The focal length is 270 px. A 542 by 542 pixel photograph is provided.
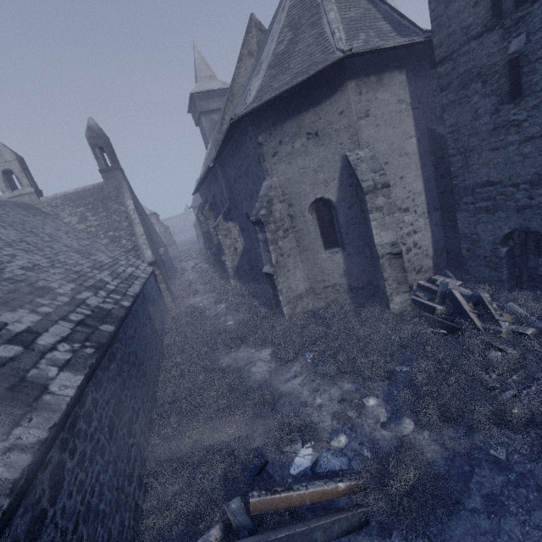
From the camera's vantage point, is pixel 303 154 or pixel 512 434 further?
pixel 303 154

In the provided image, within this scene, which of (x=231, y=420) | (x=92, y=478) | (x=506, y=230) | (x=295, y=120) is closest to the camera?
(x=92, y=478)

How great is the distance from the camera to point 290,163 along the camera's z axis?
8984 mm

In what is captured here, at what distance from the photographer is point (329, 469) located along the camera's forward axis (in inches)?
178

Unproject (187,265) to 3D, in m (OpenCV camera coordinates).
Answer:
(-9.94, -0.66, 32.28)

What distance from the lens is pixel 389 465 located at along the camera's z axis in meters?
3.97

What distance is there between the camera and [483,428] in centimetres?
439

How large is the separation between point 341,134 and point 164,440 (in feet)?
29.8

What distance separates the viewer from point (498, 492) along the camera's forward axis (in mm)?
3588

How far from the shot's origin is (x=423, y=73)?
26.5 feet

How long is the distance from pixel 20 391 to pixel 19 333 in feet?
5.12

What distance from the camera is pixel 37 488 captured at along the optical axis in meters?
2.77

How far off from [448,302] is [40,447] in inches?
350

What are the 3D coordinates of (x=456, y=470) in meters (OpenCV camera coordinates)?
(2.72, 2.91, 3.96)

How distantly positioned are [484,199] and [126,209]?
18629 mm

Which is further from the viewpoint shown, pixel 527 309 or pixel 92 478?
pixel 527 309

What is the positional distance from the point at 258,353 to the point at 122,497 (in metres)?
4.94

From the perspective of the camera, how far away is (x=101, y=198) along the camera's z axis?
1841 cm

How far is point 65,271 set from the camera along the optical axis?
823 cm

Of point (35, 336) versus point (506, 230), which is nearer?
point (35, 336)

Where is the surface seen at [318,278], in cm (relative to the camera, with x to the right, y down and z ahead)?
(178, 27, 1007)

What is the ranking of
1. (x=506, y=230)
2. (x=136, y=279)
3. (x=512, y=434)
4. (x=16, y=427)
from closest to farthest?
1. (x=16, y=427)
2. (x=512, y=434)
3. (x=506, y=230)
4. (x=136, y=279)

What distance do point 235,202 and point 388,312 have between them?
10.4m
